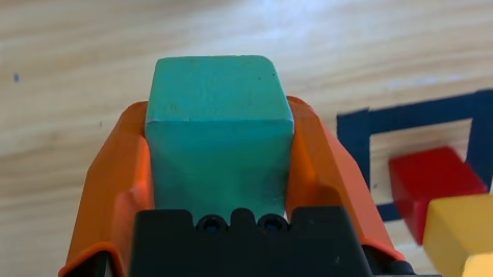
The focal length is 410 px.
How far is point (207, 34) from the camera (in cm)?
23.2
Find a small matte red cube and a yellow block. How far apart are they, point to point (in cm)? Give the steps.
Small matte red cube: at (432, 174), depth ~ 25.0 cm
Yellow block: at (473, 233), depth ~ 21.1 cm
Offset across the image ~ 2.3 cm
Depth offset = 25.0 - 21.1 = 3.9 cm
Total distance = sqrt(offset across the image**2 + depth offset**2) = sqrt(2.3**2 + 3.9**2) = 4.5 cm
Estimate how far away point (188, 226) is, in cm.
7.7
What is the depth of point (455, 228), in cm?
21.6
